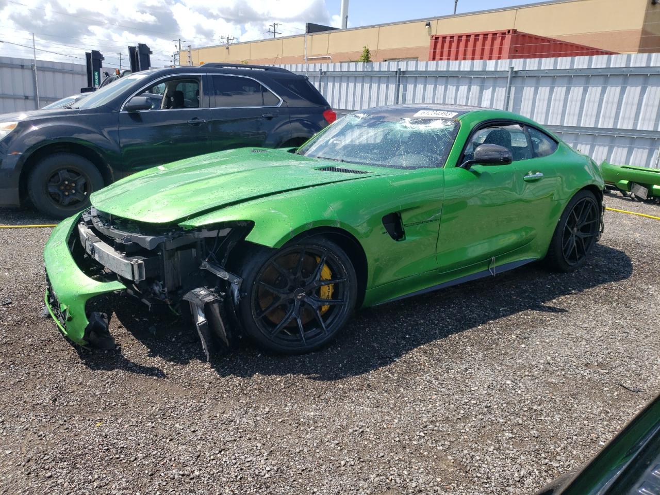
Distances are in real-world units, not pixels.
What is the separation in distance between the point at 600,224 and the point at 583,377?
8.39ft

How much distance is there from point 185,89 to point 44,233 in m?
2.58

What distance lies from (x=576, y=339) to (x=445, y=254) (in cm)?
106

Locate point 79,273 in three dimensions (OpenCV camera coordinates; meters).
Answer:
(-1.47, 0.15, 3.08)

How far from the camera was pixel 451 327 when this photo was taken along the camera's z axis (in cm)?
370

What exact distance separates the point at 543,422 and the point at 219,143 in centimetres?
555

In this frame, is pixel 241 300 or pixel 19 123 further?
pixel 19 123

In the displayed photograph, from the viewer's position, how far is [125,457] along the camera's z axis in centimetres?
228

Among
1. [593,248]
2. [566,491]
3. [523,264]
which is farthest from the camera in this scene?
[593,248]

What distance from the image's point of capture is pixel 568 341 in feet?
11.8

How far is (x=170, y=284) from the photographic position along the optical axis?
2.95 m

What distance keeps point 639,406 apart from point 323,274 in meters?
1.91

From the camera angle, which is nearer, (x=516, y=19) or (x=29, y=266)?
(x=29, y=266)

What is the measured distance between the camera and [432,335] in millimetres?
3559

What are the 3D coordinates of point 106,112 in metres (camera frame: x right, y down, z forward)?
(-2.73, -1.66, 6.43)

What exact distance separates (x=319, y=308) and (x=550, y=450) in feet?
4.87

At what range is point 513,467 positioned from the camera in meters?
2.32

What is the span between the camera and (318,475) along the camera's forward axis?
2227 millimetres

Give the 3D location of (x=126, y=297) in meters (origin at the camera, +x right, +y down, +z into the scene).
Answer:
(-1.46, 0.36, 3.75)

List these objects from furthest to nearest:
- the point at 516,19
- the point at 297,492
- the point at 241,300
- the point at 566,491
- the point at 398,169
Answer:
the point at 516,19
the point at 398,169
the point at 241,300
the point at 297,492
the point at 566,491

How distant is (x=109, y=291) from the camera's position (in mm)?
2891

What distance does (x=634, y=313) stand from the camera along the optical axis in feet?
13.6

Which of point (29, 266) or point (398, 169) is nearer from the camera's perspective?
point (398, 169)
